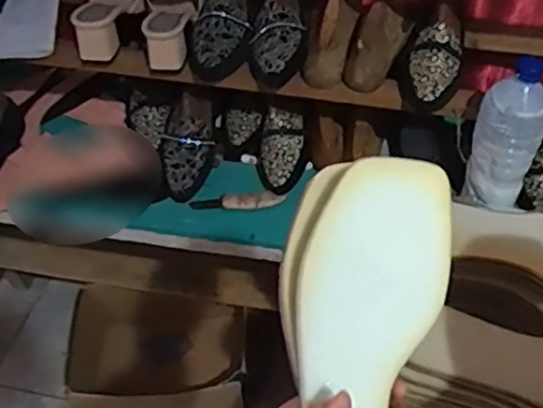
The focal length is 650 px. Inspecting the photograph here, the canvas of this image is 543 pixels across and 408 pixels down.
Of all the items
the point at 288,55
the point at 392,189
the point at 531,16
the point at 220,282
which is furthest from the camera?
the point at 220,282

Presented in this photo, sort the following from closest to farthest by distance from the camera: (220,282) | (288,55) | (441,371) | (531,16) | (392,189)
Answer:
(392,189) < (441,371) < (288,55) < (531,16) < (220,282)

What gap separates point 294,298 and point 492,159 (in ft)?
1.855

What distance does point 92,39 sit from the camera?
935 millimetres

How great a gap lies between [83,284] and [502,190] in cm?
93.0

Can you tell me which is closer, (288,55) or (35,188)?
(288,55)

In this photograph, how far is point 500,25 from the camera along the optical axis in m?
1.019

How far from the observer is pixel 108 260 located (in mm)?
1403

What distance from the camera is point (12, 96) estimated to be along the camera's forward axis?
1.207 meters

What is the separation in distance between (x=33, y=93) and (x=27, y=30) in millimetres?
202

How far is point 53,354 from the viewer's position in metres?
1.474

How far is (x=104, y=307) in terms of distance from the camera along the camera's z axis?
1.454 m

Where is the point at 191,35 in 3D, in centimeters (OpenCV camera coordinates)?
(-11.1, -23.5, 92.2)

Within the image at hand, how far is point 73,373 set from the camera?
1484 mm

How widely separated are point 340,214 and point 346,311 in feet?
0.175

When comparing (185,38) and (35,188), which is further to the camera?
(35,188)

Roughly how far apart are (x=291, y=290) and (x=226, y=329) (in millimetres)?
1110

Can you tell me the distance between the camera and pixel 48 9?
3.421 feet

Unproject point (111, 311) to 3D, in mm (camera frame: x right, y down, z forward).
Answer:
(-346, 233, 1460)

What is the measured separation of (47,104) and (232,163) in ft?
1.182

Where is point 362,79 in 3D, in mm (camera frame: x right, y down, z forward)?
(122, -167, 869)

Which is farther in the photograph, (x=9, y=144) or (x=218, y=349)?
(x=218, y=349)

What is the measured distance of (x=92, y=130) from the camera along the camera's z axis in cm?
115.2
